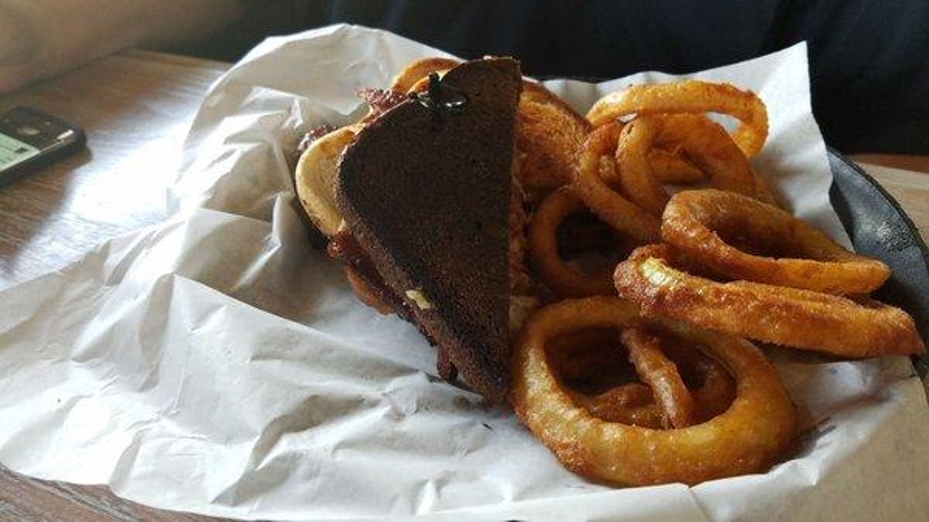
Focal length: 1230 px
1. Which lies at the greater depth: the onion ring at column 765, row 310 or the dark rye bread slice?
The dark rye bread slice.
2. Quick check: width of the pile of onion rings in metres?
About 0.137 m.
3. Ignore everything else; how wide is the dark rye bread slice in metres?
About 0.061 m.
4. What size is the onion ring at column 765, row 310 along its longest edge in metres?
About 0.105 m.
